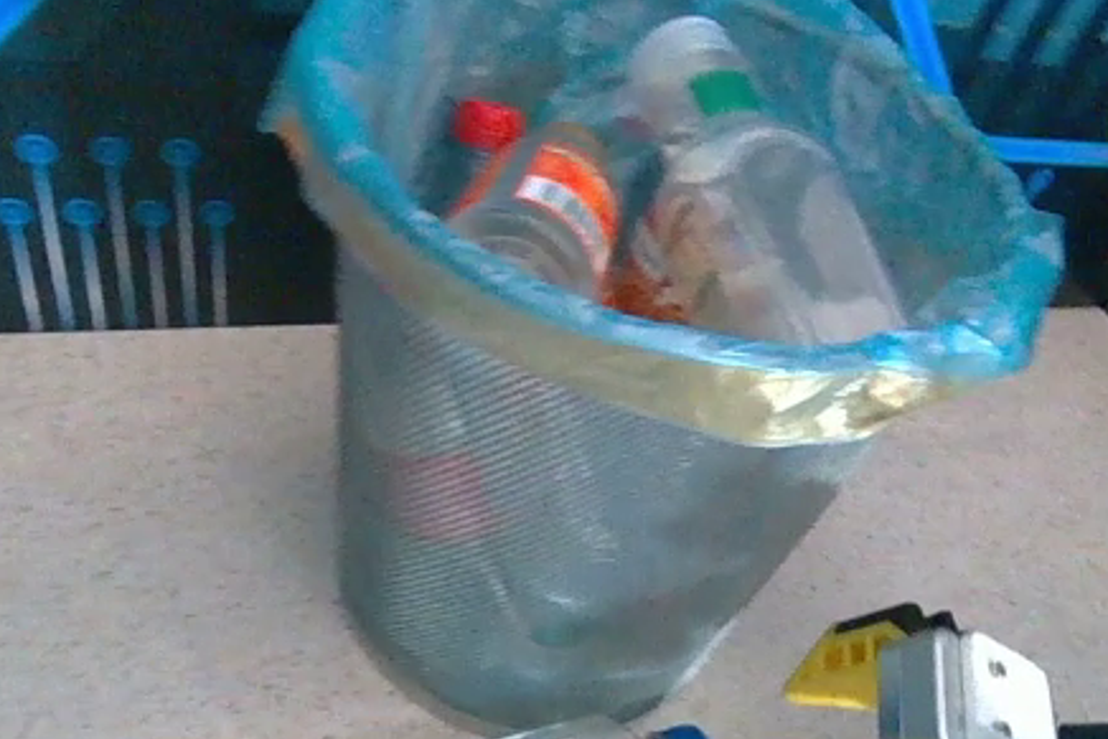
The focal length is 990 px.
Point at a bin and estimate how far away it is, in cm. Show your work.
Pixel: (547, 532)
Edges: (313, 3), (807, 529)
Span in the image = √((807 - 313)² + (529 - 3)²) = 722 px
Physical span ≈ 26.2 cm
Distance from the camera = focal length × physical span / span in the image = 990 × 26.2 / 722 = 35.9 cm
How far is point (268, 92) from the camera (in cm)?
53.4
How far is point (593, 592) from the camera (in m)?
0.38
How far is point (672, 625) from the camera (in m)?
0.42
